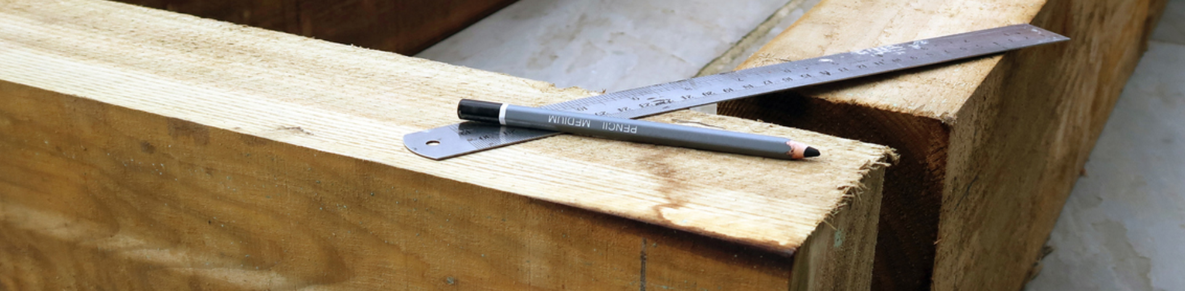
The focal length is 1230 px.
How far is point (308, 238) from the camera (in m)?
0.504
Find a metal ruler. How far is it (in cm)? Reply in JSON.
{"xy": [735, 86], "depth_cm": 57.3}
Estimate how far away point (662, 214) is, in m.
0.437
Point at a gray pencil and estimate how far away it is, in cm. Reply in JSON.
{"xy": [634, 128], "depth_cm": 48.8}
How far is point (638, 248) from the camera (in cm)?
44.2
